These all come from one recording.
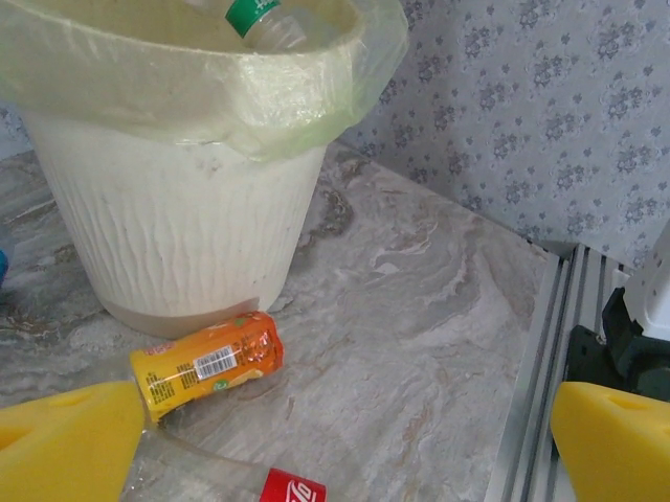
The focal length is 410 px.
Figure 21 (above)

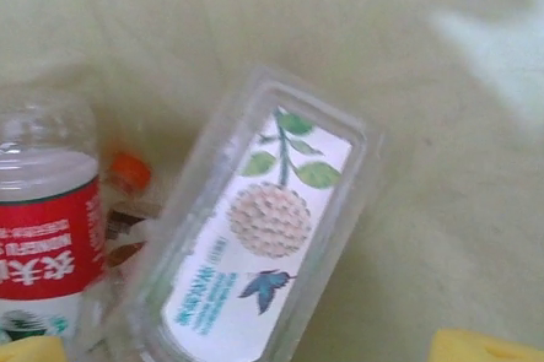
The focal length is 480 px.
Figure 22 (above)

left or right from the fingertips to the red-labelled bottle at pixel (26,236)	left
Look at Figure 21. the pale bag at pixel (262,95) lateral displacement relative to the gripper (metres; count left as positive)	+0.046
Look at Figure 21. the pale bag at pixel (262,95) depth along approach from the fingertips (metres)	0.168
